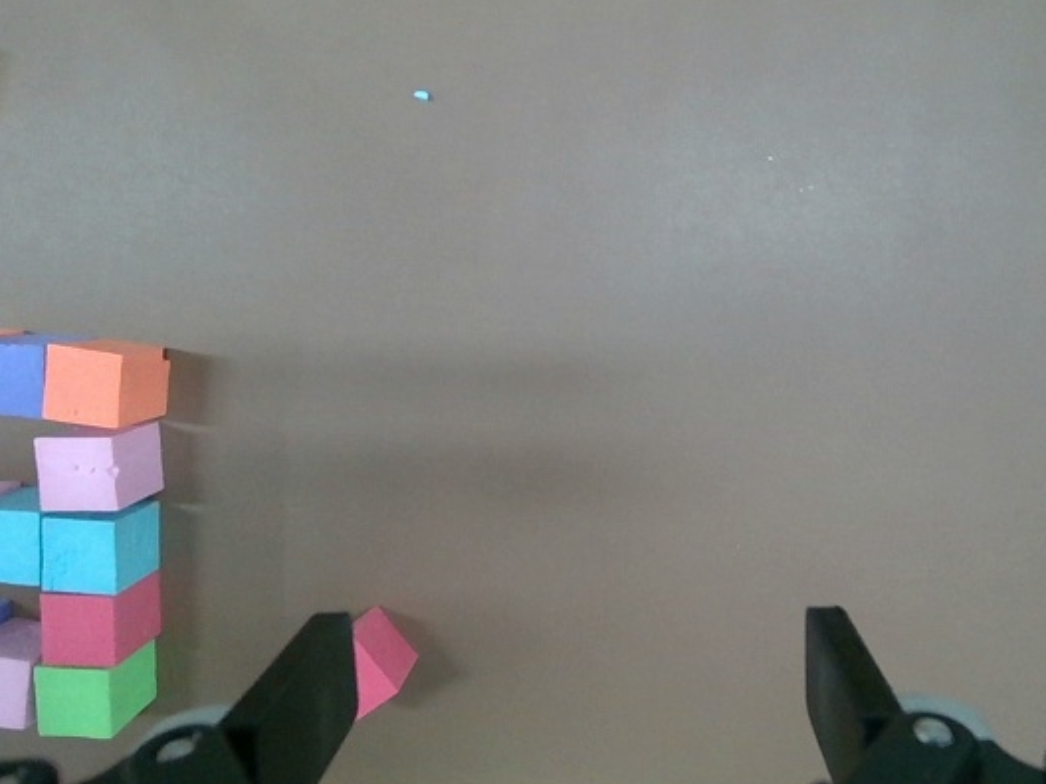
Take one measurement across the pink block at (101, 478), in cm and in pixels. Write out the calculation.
True span ≈ 6.3 cm
Edges: (96, 430), (105, 509)
Span in the image = √((105 − 96)² + (509 − 430)²) = 80 px
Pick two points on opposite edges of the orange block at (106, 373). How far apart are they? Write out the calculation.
True span ≈ 6.7 cm
Edges: (103, 426), (109, 341)
Span in the image = √((109 − 103)² + (426 − 341)²) = 85 px
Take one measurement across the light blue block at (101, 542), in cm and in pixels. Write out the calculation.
True span ≈ 6.4 cm
Edges: (101, 513), (101, 592)
Span in the image = 592 − 513 = 79 px
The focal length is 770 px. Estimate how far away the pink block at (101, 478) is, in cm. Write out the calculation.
Distance = focal length × true span ÷ span in the image = 770 × 6.3 ÷ 80 = 60.6 cm
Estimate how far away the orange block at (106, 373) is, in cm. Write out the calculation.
Distance = focal length × true span ÷ span in the image = 770 × 6.7 ÷ 85 = 60.7 cm
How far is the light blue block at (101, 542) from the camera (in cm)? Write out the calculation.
Distance = focal length × true span ÷ span in the image = 770 × 6.4 ÷ 79 = 62.4 cm
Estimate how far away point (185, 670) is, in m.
0.68
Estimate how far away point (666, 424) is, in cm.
64.5
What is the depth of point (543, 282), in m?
0.64
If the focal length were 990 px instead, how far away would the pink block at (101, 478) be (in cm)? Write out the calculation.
Distance = focal length × true span ÷ span in the image = 990 × 6.3 ÷ 80 = 78.0 cm
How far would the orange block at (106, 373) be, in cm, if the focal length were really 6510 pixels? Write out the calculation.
Distance = focal length × true span ÷ span in the image = 6510 × 6.7 ÷ 85 = 513.1 cm
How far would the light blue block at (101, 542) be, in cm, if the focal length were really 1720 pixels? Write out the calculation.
Distance = focal length × true span ÷ span in the image = 1720 × 6.4 ÷ 79 = 139.3 cm
